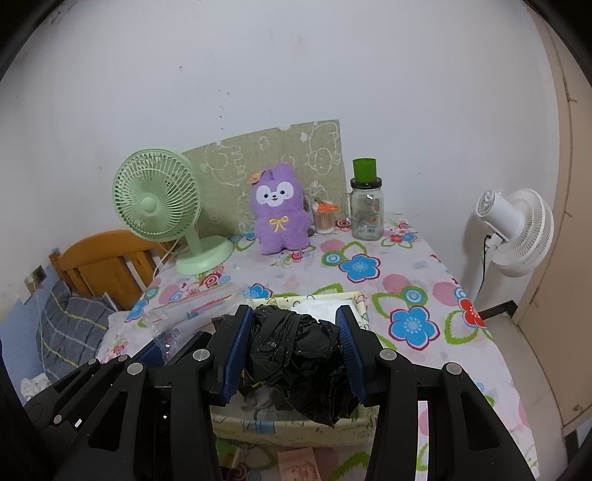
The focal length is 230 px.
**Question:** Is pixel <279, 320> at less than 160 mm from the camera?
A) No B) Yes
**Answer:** B) Yes

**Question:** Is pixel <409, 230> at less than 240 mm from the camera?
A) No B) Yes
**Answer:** A) No

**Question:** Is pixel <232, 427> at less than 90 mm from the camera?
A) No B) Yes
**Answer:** A) No

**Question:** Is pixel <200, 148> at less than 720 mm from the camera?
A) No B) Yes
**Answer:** B) Yes

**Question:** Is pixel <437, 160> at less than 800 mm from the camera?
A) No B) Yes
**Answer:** B) Yes

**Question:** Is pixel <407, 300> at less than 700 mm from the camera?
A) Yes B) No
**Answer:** A) Yes

